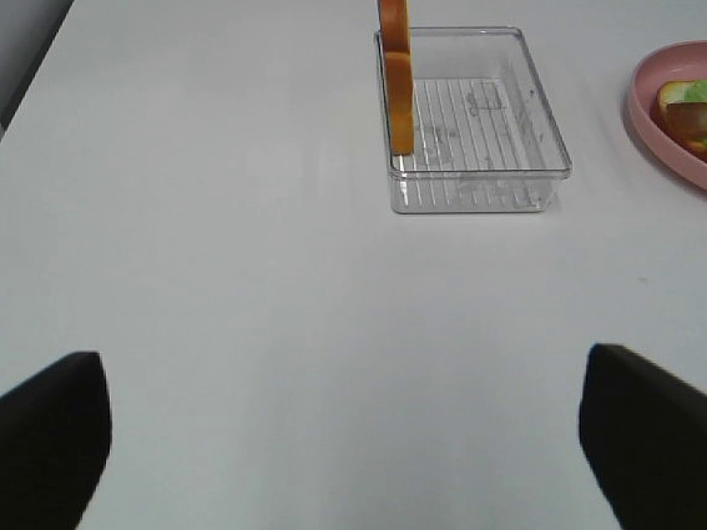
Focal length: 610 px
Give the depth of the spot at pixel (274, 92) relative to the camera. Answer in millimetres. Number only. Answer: 566
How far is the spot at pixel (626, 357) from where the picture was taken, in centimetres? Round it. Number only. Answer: 11
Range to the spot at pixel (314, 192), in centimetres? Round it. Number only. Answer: 49
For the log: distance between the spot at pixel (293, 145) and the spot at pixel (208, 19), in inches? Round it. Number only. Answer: 9
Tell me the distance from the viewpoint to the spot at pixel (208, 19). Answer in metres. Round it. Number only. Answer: 0.64
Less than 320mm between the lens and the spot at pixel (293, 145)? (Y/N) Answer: N
